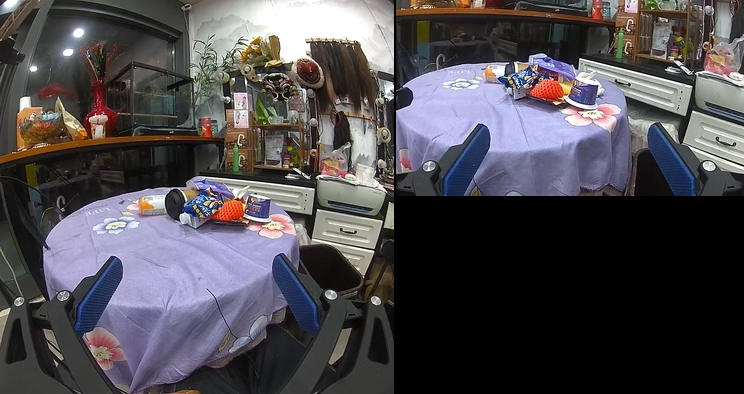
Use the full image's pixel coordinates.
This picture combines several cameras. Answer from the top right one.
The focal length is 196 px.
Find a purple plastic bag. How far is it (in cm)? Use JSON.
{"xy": [552, 64], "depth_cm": 61.7}
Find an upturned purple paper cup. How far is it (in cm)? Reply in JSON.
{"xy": [583, 93], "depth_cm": 47.8}
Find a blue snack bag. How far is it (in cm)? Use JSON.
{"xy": [517, 80], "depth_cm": 47.5}
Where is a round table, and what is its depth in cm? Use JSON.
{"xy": [517, 137], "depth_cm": 33.1}
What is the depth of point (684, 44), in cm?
100.6
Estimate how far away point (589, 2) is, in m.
1.475
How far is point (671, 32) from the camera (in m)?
1.026
